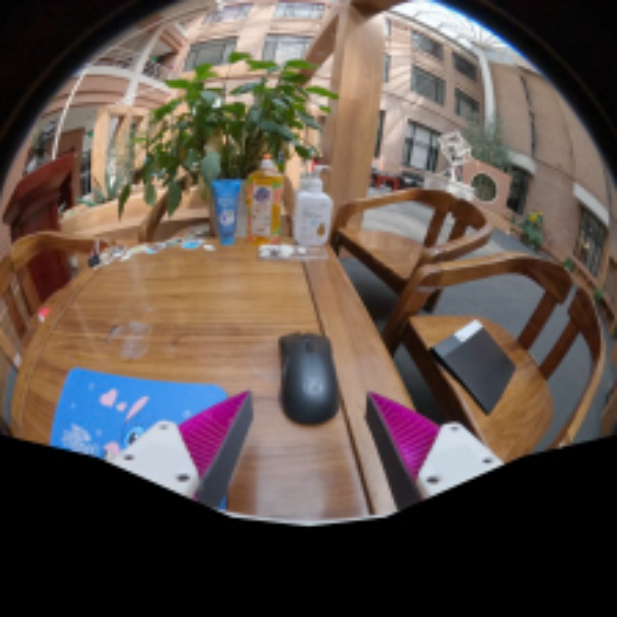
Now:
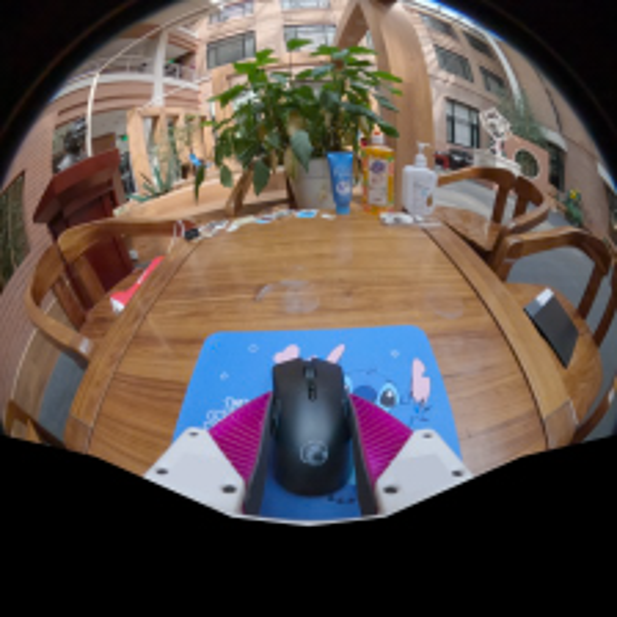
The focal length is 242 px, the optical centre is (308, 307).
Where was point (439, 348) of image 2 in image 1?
hidden
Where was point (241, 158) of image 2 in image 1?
[162, 175]
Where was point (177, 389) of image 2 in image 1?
[51, 409]
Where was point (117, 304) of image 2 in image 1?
[42, 319]
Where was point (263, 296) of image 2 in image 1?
[112, 337]
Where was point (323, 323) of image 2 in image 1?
[142, 372]
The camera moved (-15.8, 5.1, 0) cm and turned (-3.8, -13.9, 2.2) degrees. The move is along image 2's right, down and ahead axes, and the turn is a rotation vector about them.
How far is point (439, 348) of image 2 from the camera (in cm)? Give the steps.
Same point in image 1: hidden, so can't triangulate
Depth by eye: about 24.0 cm
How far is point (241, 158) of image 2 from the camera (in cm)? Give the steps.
Same point in image 1: (162, 175)
Lens distortion: too large to triangulate
Depth by eye: about 90.5 cm
